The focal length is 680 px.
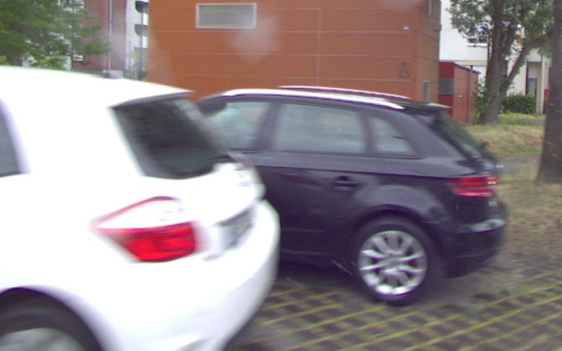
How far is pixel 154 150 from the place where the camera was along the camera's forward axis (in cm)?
360

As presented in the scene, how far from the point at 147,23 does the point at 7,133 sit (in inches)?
632

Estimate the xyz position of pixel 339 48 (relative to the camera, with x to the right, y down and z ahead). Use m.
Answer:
(1.45, -3.03, 16.57)

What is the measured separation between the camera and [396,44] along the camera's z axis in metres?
16.0

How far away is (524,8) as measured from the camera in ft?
58.0

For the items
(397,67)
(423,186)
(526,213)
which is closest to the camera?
(423,186)

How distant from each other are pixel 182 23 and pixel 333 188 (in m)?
14.1

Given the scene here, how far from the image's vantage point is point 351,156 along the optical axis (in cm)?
494

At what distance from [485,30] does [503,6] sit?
0.74 meters

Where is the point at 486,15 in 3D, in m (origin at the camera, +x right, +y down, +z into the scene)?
(5.31, -3.97, 17.05)

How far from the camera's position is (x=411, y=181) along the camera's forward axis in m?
4.81

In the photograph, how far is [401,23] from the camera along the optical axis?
15917 millimetres

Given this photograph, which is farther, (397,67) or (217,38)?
(217,38)

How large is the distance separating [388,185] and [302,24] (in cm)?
1261

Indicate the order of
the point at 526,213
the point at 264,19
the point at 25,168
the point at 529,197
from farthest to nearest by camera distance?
the point at 264,19 > the point at 529,197 > the point at 526,213 > the point at 25,168

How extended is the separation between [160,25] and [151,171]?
1605cm

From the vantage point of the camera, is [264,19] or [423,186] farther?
[264,19]

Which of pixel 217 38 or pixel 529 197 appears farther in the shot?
pixel 217 38

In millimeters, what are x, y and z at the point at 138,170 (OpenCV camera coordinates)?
(-601, -27, 2959)

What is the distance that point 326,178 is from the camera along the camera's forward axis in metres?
4.91

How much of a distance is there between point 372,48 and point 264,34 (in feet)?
9.48

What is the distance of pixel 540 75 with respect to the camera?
4027 cm

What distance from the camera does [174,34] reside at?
18285 millimetres
